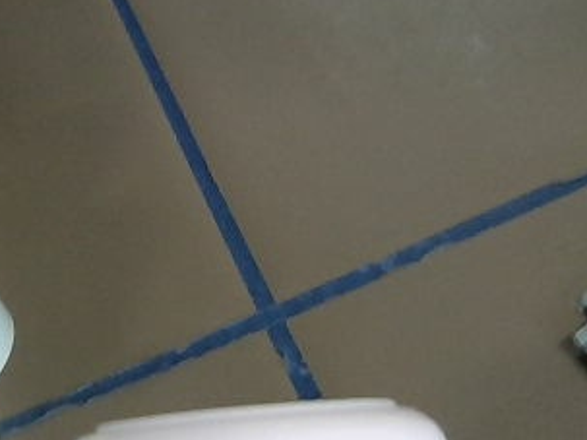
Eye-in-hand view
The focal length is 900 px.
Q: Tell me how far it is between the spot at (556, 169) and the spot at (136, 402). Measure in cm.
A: The real-world distance between the spot at (556, 169) and the spot at (136, 402) is approximately 23.4 cm.
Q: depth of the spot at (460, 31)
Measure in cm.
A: Looking through the camera, the spot at (460, 31) is about 53.0 cm away.
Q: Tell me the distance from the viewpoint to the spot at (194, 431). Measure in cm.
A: The distance between the camera and the spot at (194, 431) comes out to 11.4 cm.
